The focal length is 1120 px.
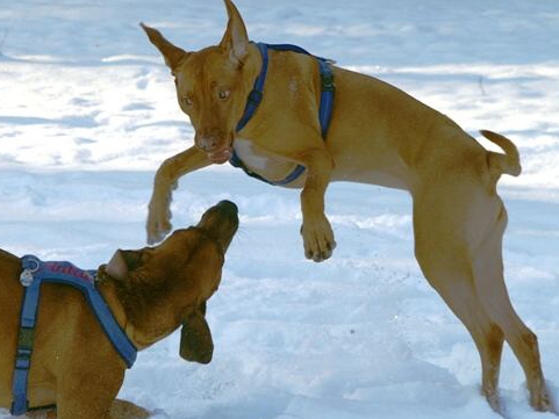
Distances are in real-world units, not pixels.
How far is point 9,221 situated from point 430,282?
283 centimetres

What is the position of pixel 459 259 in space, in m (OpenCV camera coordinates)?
(0.79, 0.22, 4.99)

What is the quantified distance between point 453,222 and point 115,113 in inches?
241

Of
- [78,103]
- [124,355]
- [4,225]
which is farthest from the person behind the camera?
[78,103]

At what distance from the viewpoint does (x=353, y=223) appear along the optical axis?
7300 mm

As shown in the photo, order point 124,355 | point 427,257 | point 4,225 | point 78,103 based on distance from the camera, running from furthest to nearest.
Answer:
1. point 78,103
2. point 4,225
3. point 427,257
4. point 124,355

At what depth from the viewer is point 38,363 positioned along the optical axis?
4.22 metres

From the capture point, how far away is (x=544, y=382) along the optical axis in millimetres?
5002

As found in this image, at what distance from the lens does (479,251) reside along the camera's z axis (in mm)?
5118

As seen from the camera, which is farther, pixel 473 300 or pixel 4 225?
pixel 4 225

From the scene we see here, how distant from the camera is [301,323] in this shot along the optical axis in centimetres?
567

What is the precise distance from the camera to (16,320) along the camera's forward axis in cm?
416

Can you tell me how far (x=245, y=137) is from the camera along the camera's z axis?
5.01m

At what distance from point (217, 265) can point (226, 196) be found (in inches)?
133

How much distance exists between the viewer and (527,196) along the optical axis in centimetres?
819

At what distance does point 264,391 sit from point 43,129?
18.5ft

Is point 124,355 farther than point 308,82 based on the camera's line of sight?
No

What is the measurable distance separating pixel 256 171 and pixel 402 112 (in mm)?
735

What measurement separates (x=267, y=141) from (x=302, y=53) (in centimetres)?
53

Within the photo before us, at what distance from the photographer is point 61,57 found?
43.0ft

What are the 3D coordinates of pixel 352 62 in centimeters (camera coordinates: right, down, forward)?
(84, -170, 1294)

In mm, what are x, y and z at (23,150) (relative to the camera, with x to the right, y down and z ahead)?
(-2064, -479, 8932)

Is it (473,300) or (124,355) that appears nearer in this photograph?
(124,355)
